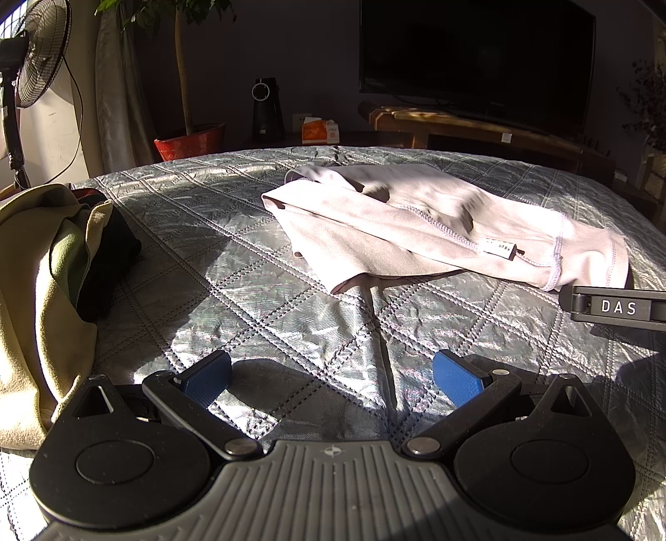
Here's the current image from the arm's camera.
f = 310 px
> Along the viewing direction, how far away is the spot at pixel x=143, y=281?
Maybe 20.5 cm.
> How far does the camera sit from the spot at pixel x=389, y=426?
The camera is 12.5 cm from the spot at pixel x=389, y=426.
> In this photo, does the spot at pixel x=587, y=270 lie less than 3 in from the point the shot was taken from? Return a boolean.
false
